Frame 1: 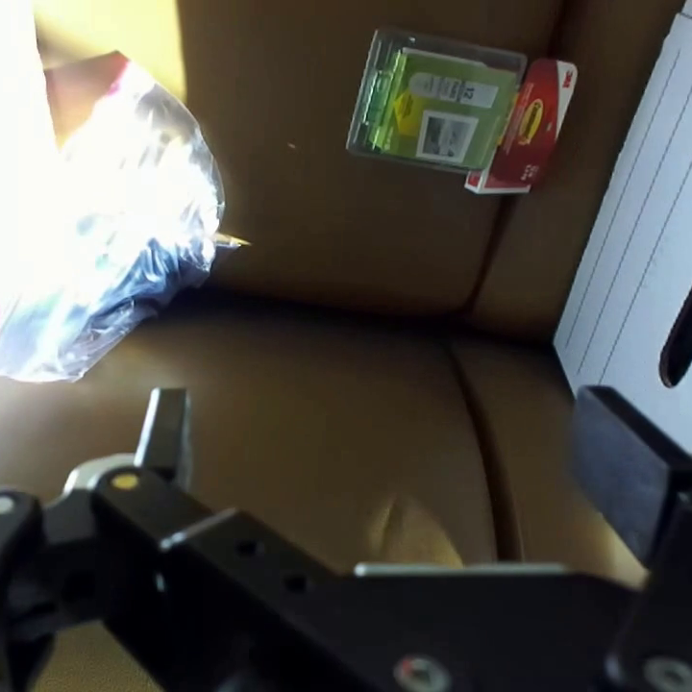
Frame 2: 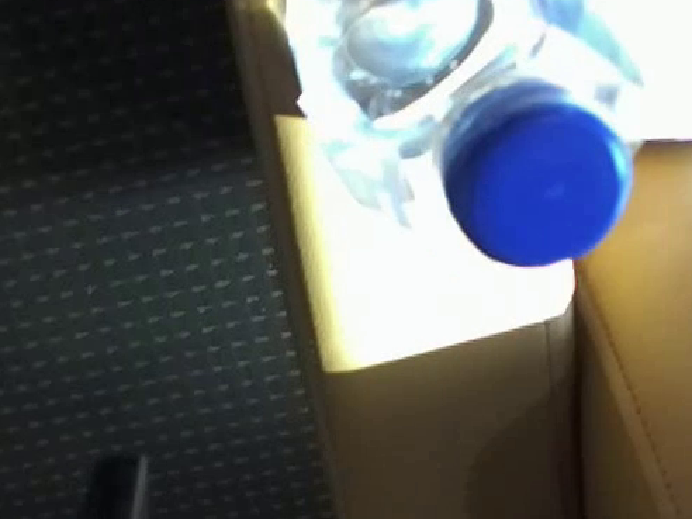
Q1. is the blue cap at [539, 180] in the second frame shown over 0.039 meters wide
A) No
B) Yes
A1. A) No

